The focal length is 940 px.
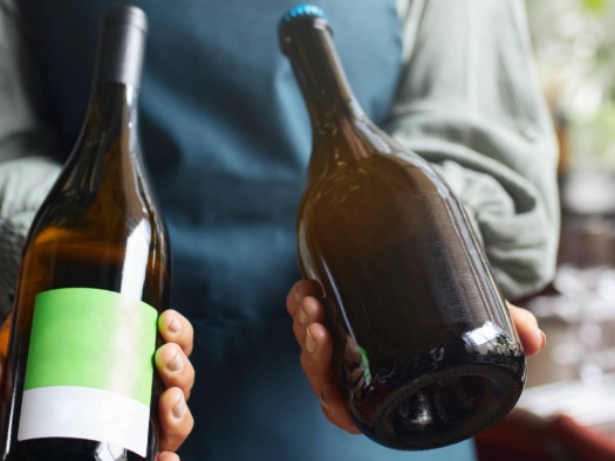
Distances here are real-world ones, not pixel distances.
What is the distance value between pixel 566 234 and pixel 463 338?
132cm

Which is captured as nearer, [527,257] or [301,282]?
[301,282]

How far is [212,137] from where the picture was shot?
72 centimetres

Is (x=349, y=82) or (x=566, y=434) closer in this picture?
(x=349, y=82)

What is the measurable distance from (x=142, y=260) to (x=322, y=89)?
0.17m

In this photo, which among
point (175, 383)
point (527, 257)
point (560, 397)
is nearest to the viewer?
point (175, 383)

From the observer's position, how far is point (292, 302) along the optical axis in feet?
1.90

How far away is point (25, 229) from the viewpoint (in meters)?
0.64

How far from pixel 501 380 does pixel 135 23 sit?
0.31 metres

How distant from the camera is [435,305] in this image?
20.2 inches

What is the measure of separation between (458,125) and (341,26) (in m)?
0.12

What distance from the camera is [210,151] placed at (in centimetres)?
72

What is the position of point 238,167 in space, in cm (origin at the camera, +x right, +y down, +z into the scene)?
(-5, -5, 72)

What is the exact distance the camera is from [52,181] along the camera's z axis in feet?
2.25

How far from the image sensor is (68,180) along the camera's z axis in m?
0.65

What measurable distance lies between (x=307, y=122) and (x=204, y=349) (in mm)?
195

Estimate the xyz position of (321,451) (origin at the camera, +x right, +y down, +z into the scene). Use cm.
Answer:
(1, 17, 73)

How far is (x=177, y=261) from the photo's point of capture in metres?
0.71

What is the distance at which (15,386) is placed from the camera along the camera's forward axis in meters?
0.52

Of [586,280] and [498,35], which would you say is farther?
[586,280]

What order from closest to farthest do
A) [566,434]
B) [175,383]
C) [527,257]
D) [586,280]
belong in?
[175,383]
[527,257]
[566,434]
[586,280]

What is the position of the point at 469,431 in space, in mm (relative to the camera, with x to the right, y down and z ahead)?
(90, 112, 541)

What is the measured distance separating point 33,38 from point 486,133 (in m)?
0.36
